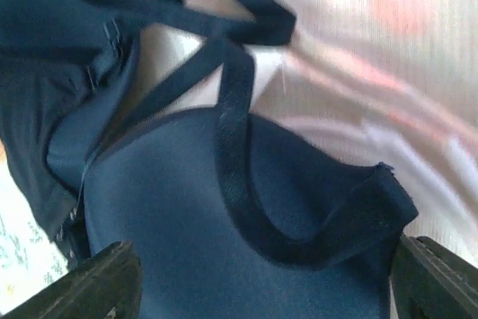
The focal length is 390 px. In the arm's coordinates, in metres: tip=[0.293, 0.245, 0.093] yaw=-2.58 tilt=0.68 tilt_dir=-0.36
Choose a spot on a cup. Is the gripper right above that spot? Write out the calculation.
Cup: at (224, 230)
Going straight down, the gripper lands at: (326, 232)
Offset right in the image ≈ -0.042 m
Offset up in the image ≈ -0.002 m
Image right, in the arm's axes = (cos(yaw), sin(yaw)) = (cos(-2.58), sin(-2.58)) = (-0.846, -0.533)
Image up, in the arm's axes = (-sin(yaw), cos(yaw)) = (0.533, -0.846)
Move = offset right × image right + offset up × image up = -0.042 × (-0.846, -0.533) + (-0.002) × (0.533, -0.846) = (0.034, 0.024) m
New position = tip + move = (0.293, 0.245) + (0.034, 0.024) = (0.327, 0.269) m
Distance to move = √(0.034² + 0.024²) = 0.042 m
Lined up (within 0.02 m)? 0.042 ≥ 0.02, so no
